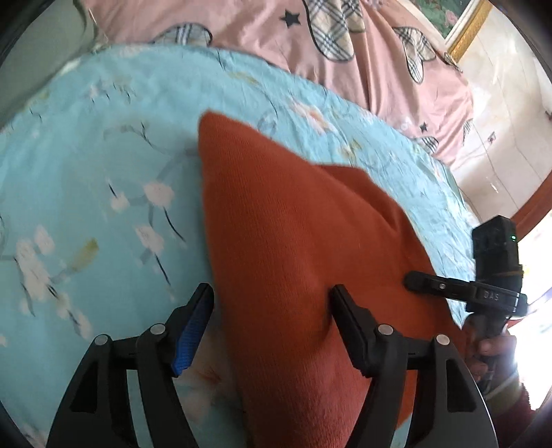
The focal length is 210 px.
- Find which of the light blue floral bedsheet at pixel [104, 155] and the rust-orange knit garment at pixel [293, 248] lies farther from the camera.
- Between the light blue floral bedsheet at pixel [104, 155] and the rust-orange knit garment at pixel [293, 248], the more distant from the lens is the light blue floral bedsheet.
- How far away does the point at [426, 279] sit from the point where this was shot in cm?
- The depth at the point at [426, 279] is 16.2 centimeters.
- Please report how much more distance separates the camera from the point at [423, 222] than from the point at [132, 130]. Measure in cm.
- The difference in camera distance, the point at [423, 222] minus the point at [132, 130], is 16.7 centimeters.
